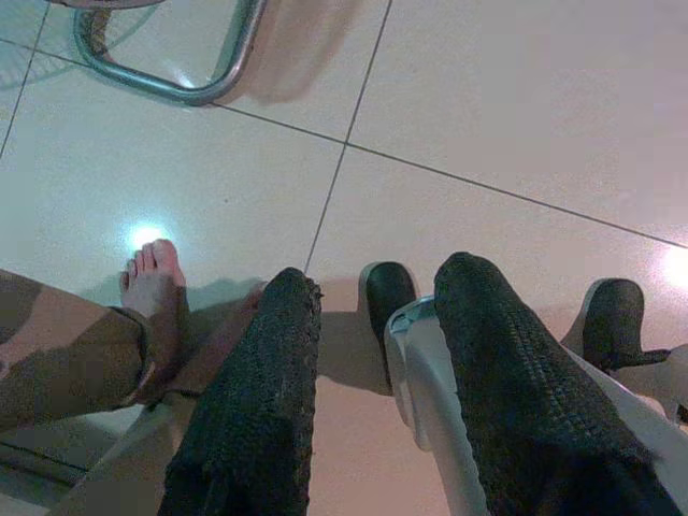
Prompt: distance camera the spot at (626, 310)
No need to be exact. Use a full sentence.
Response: Seen from the camera, the spot at (626, 310) lies at a depth of 609 millimeters.

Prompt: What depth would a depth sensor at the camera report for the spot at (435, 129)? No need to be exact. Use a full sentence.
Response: The estimated depth of the spot at (435, 129) from the camera is 625 millimeters.

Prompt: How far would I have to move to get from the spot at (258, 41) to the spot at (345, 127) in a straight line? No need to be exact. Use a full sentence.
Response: Going straight from the spot at (258, 41) to the spot at (345, 127) covers 175 millimeters.

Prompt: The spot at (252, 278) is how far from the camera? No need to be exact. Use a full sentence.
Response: The spot at (252, 278) appears at a camera distance of 642 millimeters.

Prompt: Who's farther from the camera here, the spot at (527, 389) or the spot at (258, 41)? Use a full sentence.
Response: Of the two, the spot at (527, 389) and the spot at (258, 41), the farther is the spot at (258, 41).

